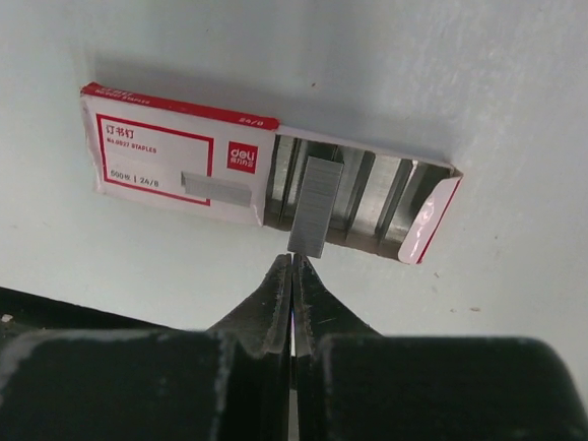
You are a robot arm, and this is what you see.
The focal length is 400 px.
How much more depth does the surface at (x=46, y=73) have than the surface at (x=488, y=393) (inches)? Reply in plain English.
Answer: About 4.2 inches.
